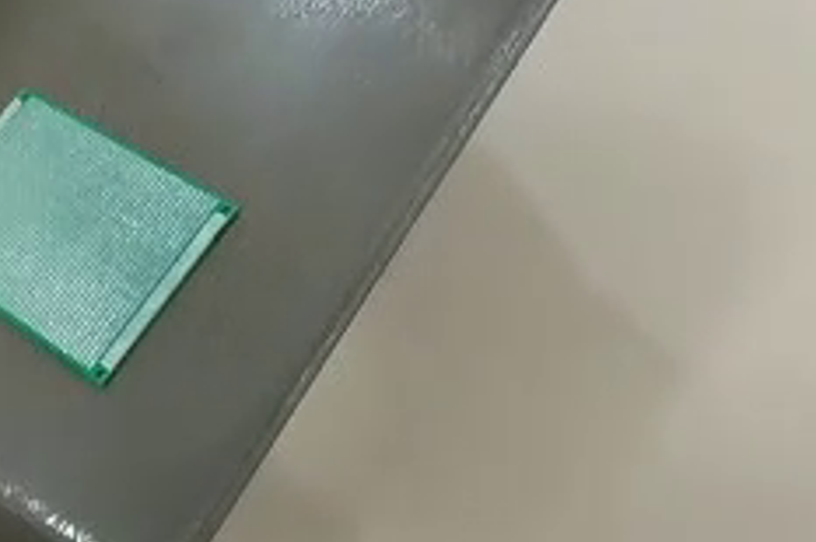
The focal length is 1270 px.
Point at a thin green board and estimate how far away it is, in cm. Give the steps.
Location: (64, 225)
Opposite edges: (2, 317), (129, 146)
Span in the image = √((129 - 2)² + (317 - 146)²) = 213 px
Real span ≈ 9.0 cm
Depth = focal length · real span / span in the image = 1270 · 9.0 / 213 = 53.7 cm
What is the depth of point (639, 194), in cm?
66.3
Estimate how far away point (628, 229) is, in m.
0.66
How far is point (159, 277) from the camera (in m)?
0.50
